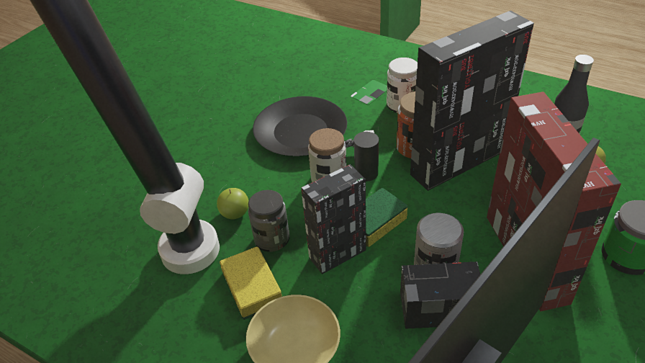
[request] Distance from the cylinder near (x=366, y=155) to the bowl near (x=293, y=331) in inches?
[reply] Somewhere around 14.7 inches.
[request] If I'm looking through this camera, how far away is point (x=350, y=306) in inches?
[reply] Somewhere near 38.6 inches.
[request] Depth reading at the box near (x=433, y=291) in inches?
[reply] Estimated at 35.5 inches.
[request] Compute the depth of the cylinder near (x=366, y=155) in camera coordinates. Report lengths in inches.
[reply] Maybe 44.9 inches.
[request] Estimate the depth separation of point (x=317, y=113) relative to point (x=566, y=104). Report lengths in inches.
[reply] Point (x=317, y=113) is 9.9 inches farther back.
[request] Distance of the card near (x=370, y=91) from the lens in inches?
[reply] 55.4 inches.
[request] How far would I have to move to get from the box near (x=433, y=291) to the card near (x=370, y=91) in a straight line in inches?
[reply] Straight line: 25.0 inches.
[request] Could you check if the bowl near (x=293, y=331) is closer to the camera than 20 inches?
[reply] No
